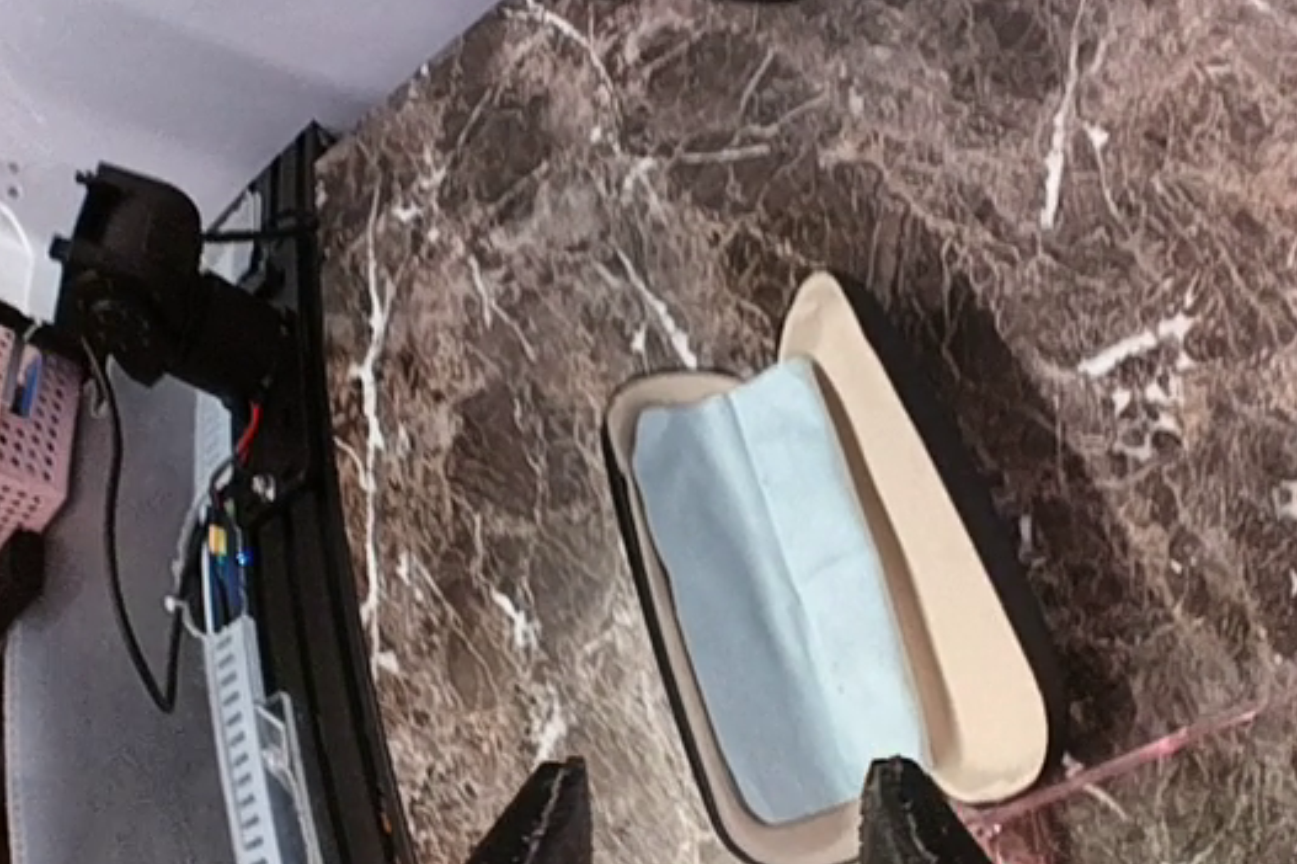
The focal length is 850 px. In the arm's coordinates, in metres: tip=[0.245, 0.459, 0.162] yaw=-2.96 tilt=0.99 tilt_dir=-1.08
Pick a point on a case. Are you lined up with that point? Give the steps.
Case: at (973, 626)
Where the gripper would land if lowered vertically: (955, 774)
Gap right in the image ~ 0.013 m
Gap up in the image ~ 0.037 m
Image right, in the arm's axes = (cos(yaw), sin(yaw)) = (cos(-2.96), sin(-2.96)) = (-0.984, -0.181)
Image up, in the arm's axes = (-sin(yaw), cos(yaw)) = (0.181, -0.984)
Move = gap right * image right + gap up * image up = 0.013 * (-0.984, -0.181) + 0.037 * (0.181, -0.984) = (-0.006, -0.039) m
New position = tip + move = (0.245, 0.459) + (-0.006, -0.039) = (0.239, 0.420) m
Distance to move = sqrt((-0.006)**2 + (-0.039)**2) = 0.039 m
Lined up (within 0.02 m)? 0.039 >= 0.02, so no
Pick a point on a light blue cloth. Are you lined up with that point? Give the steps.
Light blue cloth: at (764, 547)
Where the gripper would land if lowered vertically: (955, 774)
Gap right in the image ~ -0.052 m
Gap up in the image ~ 0.073 m
Image right, in the arm's axes = (cos(yaw), sin(yaw)) = (cos(-2.96), sin(-2.96)) = (-0.984, -0.181)
Image up, in the arm's axes = (-sin(yaw), cos(yaw)) = (0.181, -0.984)
Move = gap right * image right + gap up * image up = -0.052 * (-0.984, -0.181) + 0.073 * (0.181, -0.984) = (0.064, -0.062) m
New position = tip + move = (0.245, 0.459) + (0.064, -0.062) = (0.309, 0.397) m
Distance to move = sqrt(0.064**2 + (-0.062)**2) = 0.089 m
Lined up (within 0.02 m)? 0.089 >= 0.02, so no
